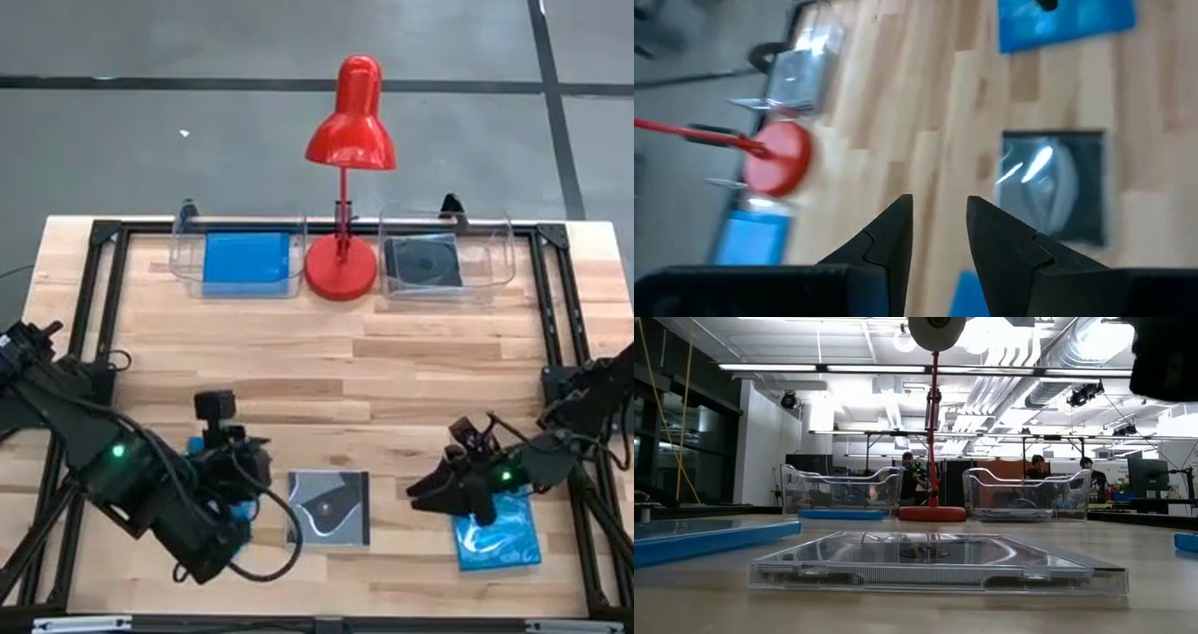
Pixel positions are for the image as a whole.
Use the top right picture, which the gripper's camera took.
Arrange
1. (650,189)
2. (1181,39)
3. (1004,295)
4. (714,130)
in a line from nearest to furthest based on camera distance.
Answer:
(1004,295) < (1181,39) < (714,130) < (650,189)

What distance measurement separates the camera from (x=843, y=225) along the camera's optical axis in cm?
45.3

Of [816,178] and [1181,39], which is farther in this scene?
[816,178]

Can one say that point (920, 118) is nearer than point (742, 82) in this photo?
Yes

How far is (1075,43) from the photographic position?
0.406 meters

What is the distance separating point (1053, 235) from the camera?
0.331 m

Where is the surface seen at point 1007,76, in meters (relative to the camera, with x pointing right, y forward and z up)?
(0.136, 0.430, 0.129)

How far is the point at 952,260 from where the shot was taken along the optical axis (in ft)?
1.218

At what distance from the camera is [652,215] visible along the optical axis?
2090 millimetres

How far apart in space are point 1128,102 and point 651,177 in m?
3.061

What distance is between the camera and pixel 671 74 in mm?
2698

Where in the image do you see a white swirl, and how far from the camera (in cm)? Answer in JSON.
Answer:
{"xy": [1053, 184], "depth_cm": 35.0}

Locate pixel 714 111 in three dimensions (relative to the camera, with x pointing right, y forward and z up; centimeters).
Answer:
(-161.5, 224.2, 39.8)

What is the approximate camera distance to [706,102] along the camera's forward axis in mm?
2325

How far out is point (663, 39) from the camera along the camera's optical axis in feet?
9.418

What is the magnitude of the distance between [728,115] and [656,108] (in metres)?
1.029

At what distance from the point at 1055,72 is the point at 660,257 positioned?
101.55 inches

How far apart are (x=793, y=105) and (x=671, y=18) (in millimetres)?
3524
